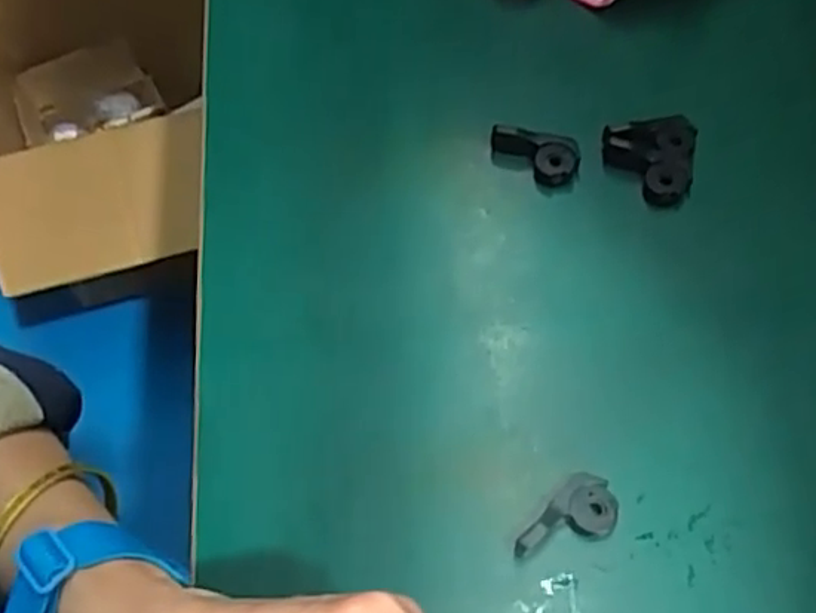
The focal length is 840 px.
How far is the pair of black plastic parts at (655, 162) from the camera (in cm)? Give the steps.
Endpoints: (602, 155), (694, 155)
Physical size ≈ 4.6 cm
Size in pixels = 694 - 602 = 92 px
Distance from the camera = focal length * physical size / size in pixels = 840 * 4.6 / 92 = 42.0 cm
